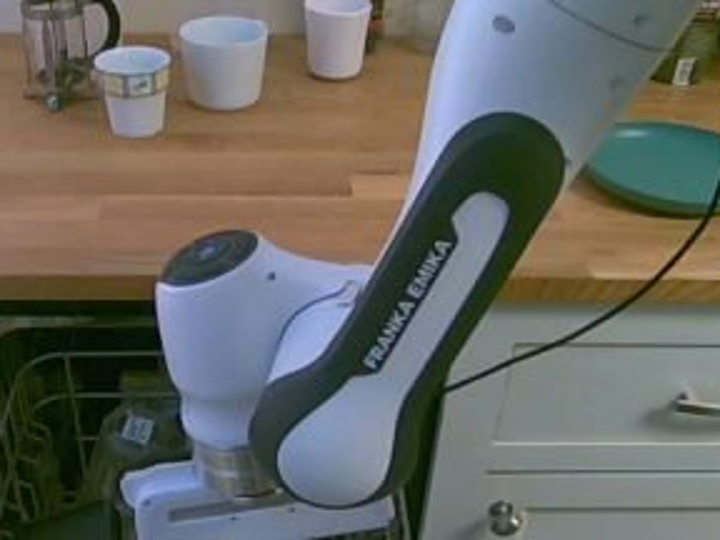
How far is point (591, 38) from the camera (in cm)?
47.9
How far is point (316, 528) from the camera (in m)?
0.765
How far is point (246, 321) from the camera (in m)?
0.638
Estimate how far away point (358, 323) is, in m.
0.538
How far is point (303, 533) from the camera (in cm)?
76.7
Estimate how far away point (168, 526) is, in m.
0.762
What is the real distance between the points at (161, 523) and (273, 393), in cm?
22.1
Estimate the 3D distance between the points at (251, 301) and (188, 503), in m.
0.189
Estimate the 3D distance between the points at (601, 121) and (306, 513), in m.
0.367
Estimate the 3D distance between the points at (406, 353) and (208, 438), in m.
0.195
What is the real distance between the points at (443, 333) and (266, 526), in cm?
28.2
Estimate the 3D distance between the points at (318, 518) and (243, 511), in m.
0.058
